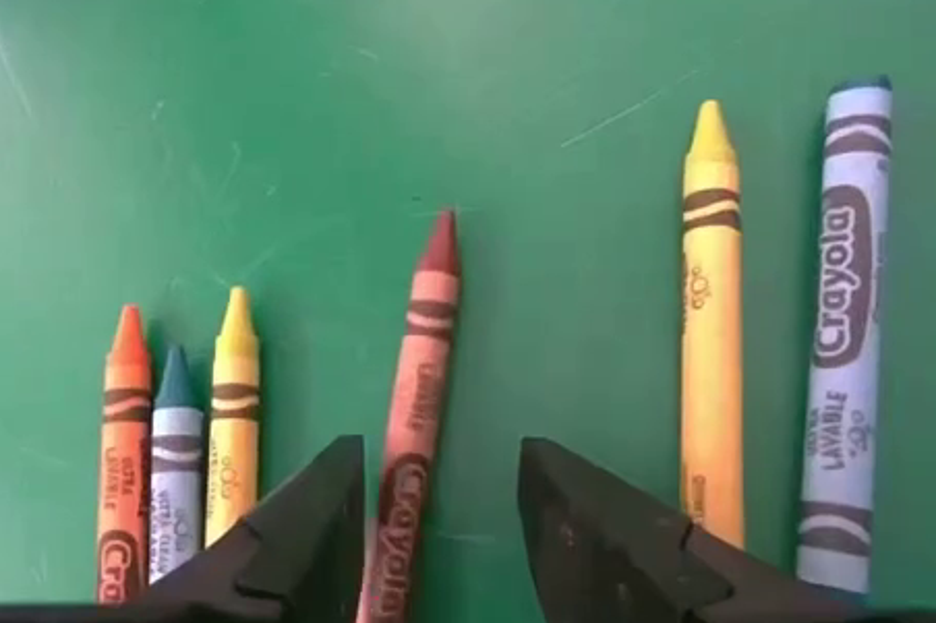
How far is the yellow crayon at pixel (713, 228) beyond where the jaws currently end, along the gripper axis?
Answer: 0.3 inches
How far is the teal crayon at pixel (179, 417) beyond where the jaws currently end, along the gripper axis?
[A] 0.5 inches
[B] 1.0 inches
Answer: [A] 0.5 inches
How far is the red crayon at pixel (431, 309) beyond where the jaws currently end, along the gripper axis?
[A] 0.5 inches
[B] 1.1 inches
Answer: [A] 0.5 inches
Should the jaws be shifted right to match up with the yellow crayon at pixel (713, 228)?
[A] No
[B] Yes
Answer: [B] Yes
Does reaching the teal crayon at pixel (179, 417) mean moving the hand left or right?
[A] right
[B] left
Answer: [B] left
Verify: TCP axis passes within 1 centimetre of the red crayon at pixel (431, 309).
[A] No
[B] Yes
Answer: [A] No
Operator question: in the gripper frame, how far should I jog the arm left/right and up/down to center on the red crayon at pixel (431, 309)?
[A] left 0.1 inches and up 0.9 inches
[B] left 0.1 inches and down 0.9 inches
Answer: [A] left 0.1 inches and up 0.9 inches
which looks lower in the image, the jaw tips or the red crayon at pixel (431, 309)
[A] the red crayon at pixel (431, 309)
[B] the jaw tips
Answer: [B] the jaw tips
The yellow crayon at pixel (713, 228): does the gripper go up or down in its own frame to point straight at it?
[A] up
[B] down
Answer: [A] up
